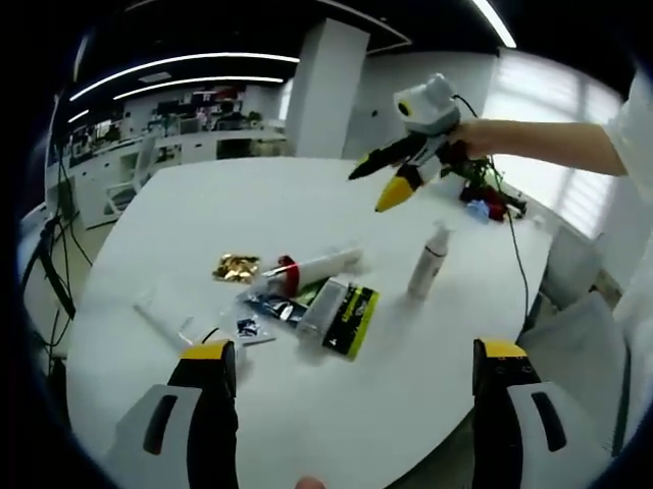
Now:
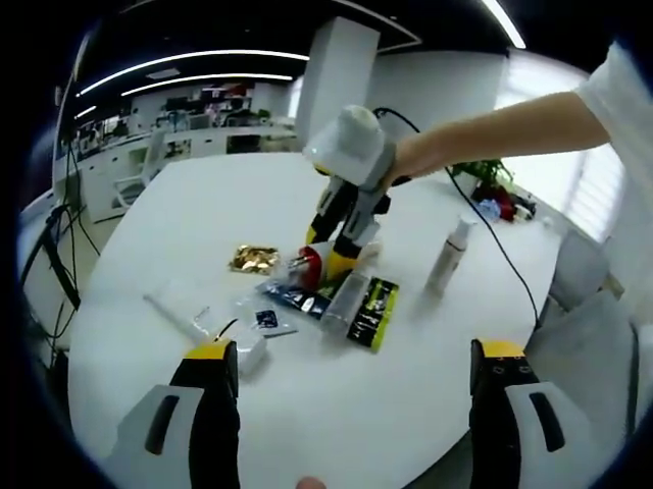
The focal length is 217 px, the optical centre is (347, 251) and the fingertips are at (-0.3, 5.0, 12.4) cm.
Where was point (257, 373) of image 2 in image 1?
[240, 378]
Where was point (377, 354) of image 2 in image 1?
[353, 361]
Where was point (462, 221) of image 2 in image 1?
[441, 227]
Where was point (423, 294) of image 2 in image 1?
[403, 300]
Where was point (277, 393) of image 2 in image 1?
[257, 398]
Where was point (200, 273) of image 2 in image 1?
[185, 283]
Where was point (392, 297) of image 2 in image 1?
[371, 304]
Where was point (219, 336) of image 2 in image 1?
[201, 345]
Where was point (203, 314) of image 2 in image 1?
[187, 324]
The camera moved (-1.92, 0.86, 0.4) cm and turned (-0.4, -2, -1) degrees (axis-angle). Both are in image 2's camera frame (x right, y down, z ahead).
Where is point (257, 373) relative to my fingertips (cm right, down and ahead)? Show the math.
Same point in image 1: (240, 378)
Lens distortion: too large to triangulate
Depth by eye ≈ 16.4 cm
Right of the camera ≈ -8.3 cm
Down from the camera ≈ 11.2 cm
Offset = (right, down, depth) - fingertips = (-8.3, 11.2, 16.4) - (-0.3, 5.0, 12.4) = (-8.0, 6.2, 4.0) cm
Is that point where the fingertips would close? no
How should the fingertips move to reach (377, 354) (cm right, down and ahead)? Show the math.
Same point in image 1: (353, 361)
Lens distortion: too large to triangulate
Depth by eye ≈ 20.9 cm
Right of the camera ≈ 3.1 cm
Down from the camera ≈ 10.8 cm
Offset = (right, down, depth) - fingertips = (3.1, 10.8, 20.9) - (-0.3, 5.0, 12.4) = (3.4, 5.8, 8.5) cm
Is that point where the fingertips would close? no
